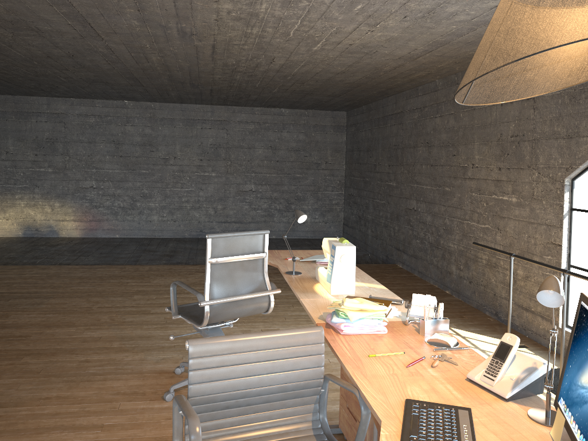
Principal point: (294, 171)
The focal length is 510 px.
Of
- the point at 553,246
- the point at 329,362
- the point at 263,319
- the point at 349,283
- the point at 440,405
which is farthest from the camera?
the point at 263,319

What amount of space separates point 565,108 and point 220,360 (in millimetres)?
3506

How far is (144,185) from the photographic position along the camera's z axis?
9.70 metres

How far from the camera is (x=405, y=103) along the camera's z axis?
726cm

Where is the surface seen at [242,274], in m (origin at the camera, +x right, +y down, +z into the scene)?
(-0.31, 0.63, 3.09)

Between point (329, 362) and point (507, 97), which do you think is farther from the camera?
point (329, 362)

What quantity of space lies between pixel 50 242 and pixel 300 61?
19.8 feet

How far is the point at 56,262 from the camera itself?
7.23 metres

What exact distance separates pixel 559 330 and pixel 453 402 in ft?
9.83

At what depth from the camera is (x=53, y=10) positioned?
3.76 metres

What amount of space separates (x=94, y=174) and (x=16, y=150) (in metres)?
1.42

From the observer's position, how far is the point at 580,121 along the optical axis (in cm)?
382

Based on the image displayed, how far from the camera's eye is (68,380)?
325 centimetres

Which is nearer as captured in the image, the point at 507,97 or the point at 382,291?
the point at 507,97

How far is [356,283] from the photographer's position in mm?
3007

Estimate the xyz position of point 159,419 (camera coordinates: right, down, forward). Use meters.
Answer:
(-0.74, 1.37, 2.80)

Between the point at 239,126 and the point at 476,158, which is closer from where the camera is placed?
the point at 476,158

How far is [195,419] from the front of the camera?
1.40 metres

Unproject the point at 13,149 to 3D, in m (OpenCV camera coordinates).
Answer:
(-5.15, -0.40, 9.30)

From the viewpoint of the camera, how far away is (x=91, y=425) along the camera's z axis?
8.91 feet

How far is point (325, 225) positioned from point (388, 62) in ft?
18.1

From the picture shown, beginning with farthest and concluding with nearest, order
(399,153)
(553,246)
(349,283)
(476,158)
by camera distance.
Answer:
(399,153) > (476,158) > (553,246) > (349,283)

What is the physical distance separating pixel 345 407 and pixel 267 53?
11.3ft
